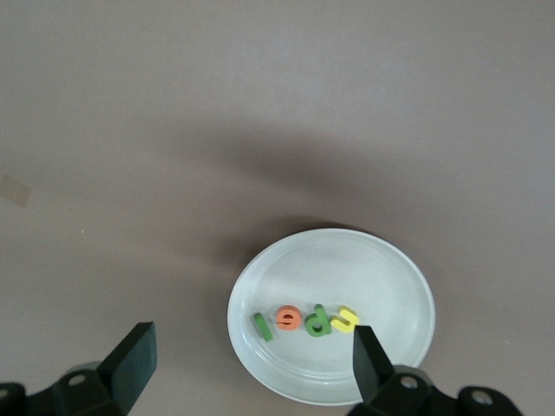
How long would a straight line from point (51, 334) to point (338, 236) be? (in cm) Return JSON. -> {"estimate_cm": 34.5}
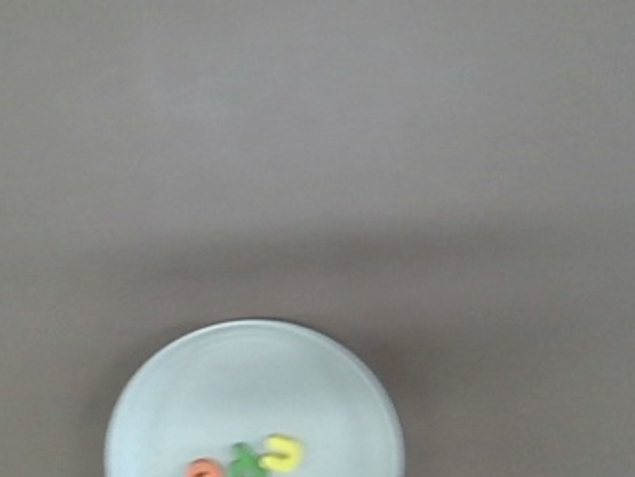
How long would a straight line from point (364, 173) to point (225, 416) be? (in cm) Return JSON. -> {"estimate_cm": 19.2}
